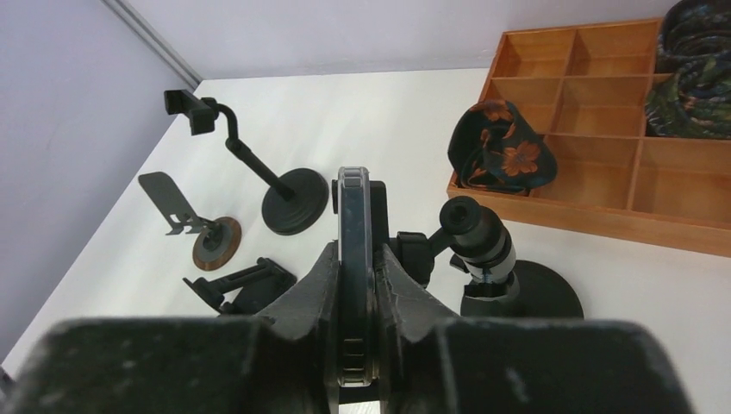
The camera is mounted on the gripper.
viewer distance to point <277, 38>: 69.7cm.
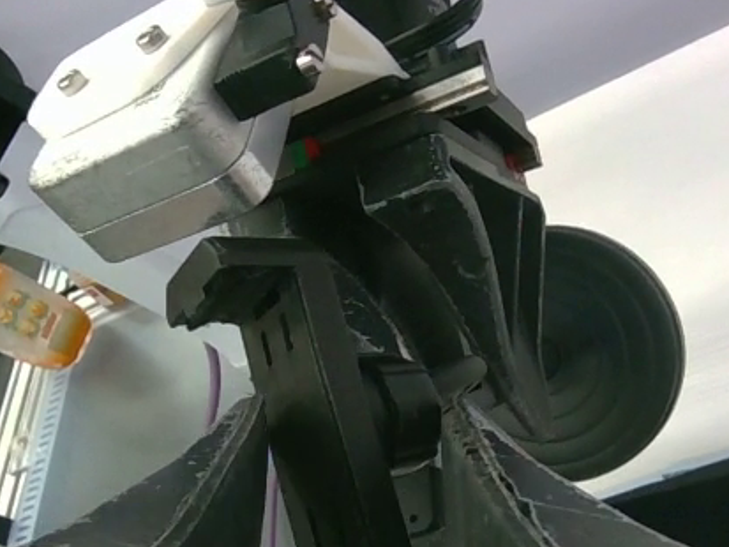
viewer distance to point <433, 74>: 18.6cm.
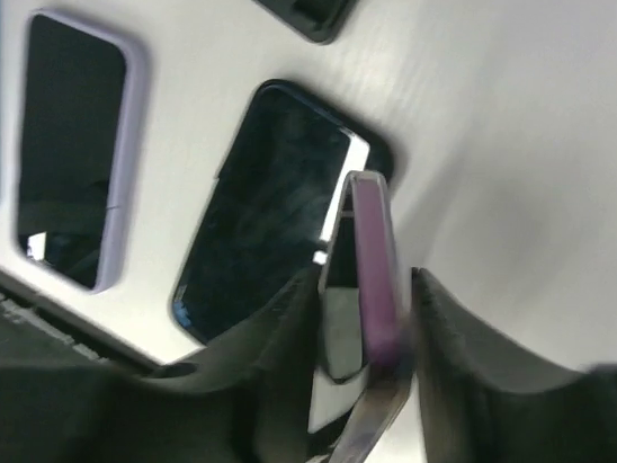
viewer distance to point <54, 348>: 35.3cm.
